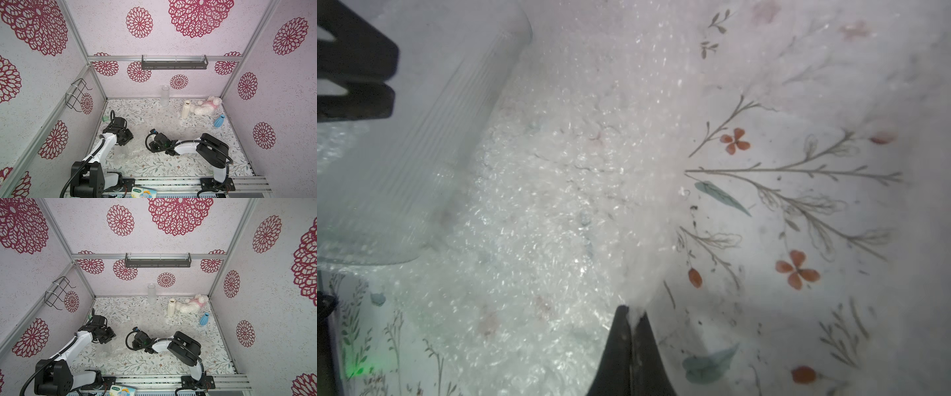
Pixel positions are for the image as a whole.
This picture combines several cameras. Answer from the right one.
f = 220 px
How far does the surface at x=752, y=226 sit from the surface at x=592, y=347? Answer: 100 millimeters
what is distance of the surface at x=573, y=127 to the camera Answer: 164 millimeters
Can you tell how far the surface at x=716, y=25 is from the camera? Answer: 143 millimeters
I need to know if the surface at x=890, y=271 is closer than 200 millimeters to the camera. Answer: yes
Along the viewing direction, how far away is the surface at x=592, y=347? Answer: 117 millimeters
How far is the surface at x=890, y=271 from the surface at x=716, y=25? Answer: 149 millimeters
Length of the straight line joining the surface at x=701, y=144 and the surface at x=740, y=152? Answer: 21 millimeters
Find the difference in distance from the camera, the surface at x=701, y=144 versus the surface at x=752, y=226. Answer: 20 millimeters
